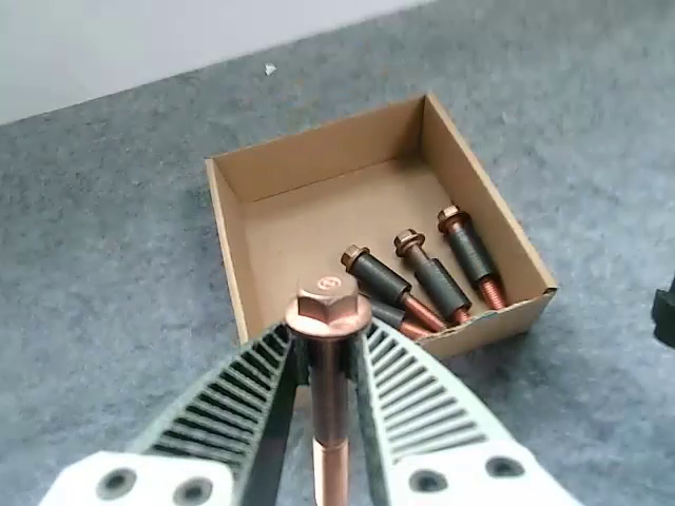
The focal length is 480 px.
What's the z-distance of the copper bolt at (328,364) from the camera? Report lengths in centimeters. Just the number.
11.5
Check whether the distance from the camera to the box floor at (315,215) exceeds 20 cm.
Yes
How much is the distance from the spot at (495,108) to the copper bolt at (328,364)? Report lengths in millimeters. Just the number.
307
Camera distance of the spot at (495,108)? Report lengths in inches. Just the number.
14.2
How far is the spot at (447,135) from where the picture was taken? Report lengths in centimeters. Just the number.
28.9
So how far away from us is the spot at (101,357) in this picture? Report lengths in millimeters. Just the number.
288
